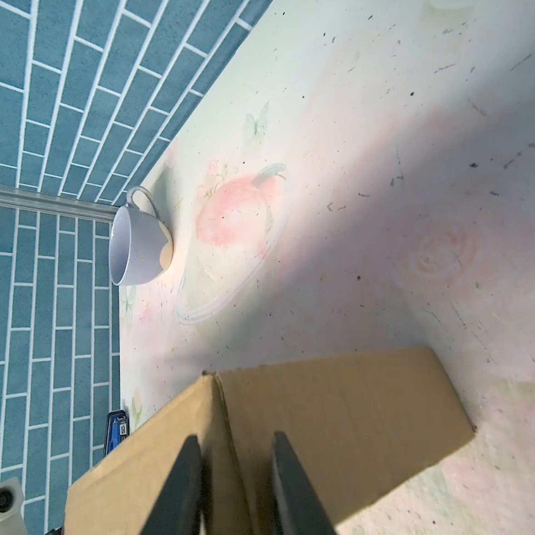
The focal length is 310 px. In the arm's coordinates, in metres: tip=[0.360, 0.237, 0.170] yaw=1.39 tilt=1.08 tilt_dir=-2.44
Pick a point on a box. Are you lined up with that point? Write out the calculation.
Box: pixel (369, 414)
Going straight down, the gripper lands at: (401, 398)
Gap right in the image: about 0.006 m, ignoring height (the point only appears left of the landing spot because of the viewpoint)
Gap up in the image: about 0.000 m
Image right, in the arm's axes = (cos(yaw), sin(yaw)) = (cos(1.39), sin(1.39)) = (0.180, 0.984)
Image up, in the arm's axes = (-sin(yaw), cos(yaw)) = (-0.984, 0.180)
Move = gap right * image right + gap up * image up = 0.006 * (0.180, 0.984) + 0.000 * (-0.984, 0.180) = (0.001, 0.006) m
Target = tip + move = (0.360, 0.237) + (0.001, 0.006) = (0.361, 0.243) m
Length of the move = sqrt(0.001^2 + 0.006^2) = 0.006 m
Lined up (within 0.02 m)? 0.006 < 0.02, so yes
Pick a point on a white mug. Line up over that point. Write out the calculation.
White mug: pixel (141, 240)
Going straight down, the gripper lands at: (401, 398)
Gap right in the image: about -0.367 m
Gap up in the image: about 0.138 m
Image right, in the arm's axes = (cos(yaw), sin(yaw)) = (cos(1.39), sin(1.39)) = (0.180, 0.984)
Image up, in the arm's axes = (-sin(yaw), cos(yaw)) = (-0.984, 0.180)
Move = gap right * image right + gap up * image up = -0.367 * (0.180, 0.984) + 0.138 * (-0.984, 0.180) = (-0.202, -0.336) m
Target = tip + move = (0.360, 0.237) + (-0.202, -0.336) = (0.158, -0.099) m
Length of the move = sqrt((-0.202)^2 + (-0.336)^2) = 0.392 m
Already lined up (within 0.02 m)? 0.392 >= 0.02, so no
